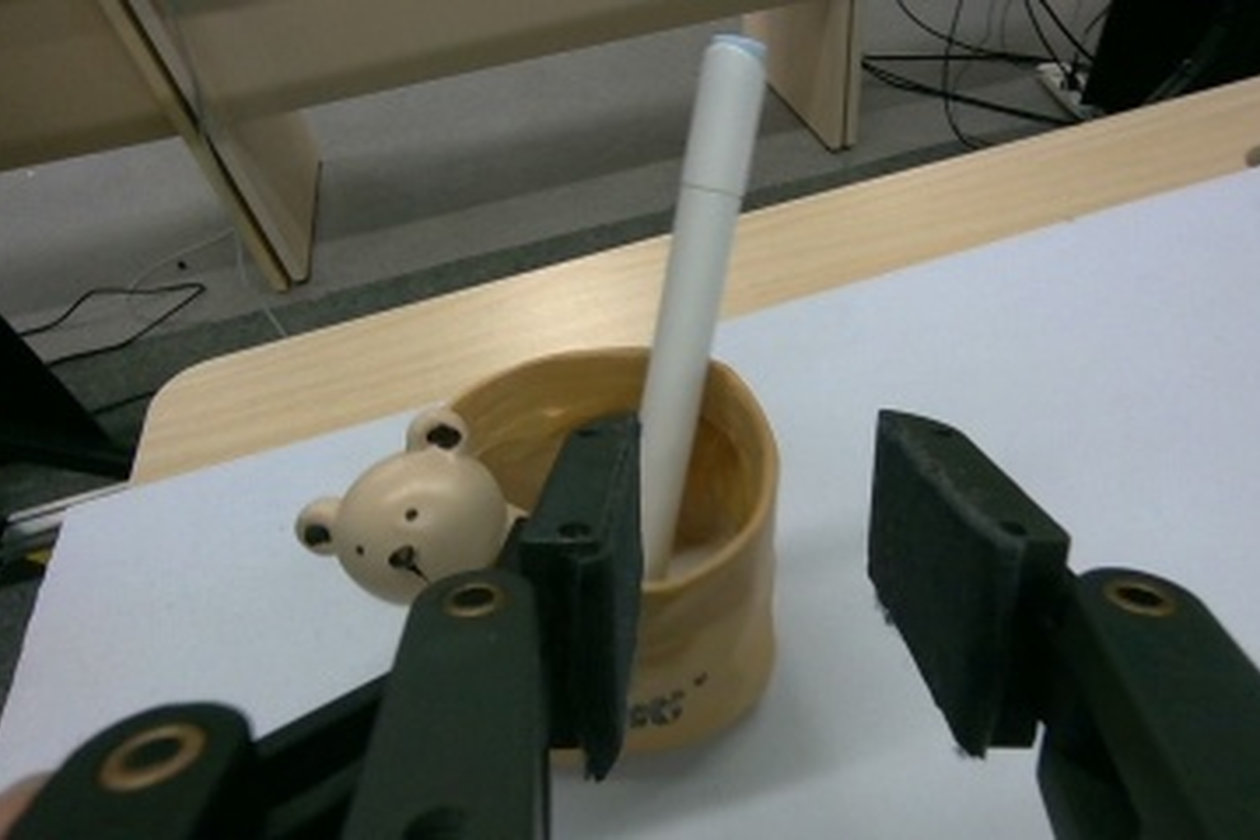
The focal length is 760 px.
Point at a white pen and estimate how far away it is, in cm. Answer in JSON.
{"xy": [698, 264], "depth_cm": 15.9}
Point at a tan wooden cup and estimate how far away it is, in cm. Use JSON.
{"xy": [708, 526], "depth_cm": 21.2}
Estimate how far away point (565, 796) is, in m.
0.183
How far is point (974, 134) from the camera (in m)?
1.631
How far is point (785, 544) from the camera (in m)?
0.227
